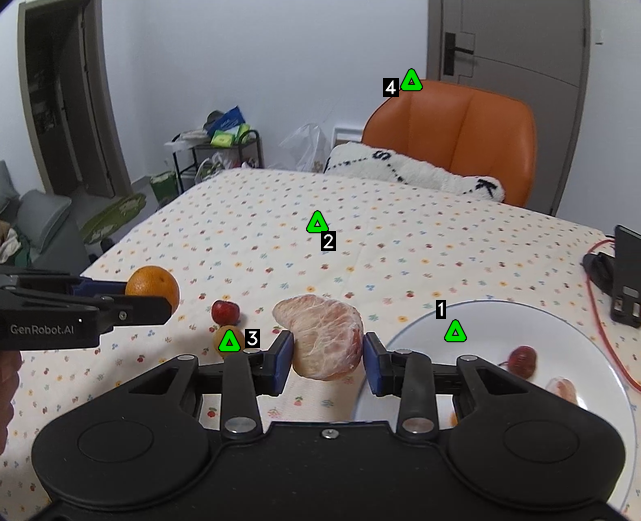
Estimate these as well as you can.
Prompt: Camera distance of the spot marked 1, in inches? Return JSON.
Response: {"result_in": 7.8}

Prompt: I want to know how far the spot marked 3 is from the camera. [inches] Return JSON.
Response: {"result_in": 8.5}

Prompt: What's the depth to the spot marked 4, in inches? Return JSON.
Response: {"result_in": 52.5}

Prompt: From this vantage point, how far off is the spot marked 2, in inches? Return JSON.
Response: {"result_in": 15.0}

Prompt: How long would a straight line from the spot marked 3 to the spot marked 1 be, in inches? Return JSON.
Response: {"result_in": 6.6}

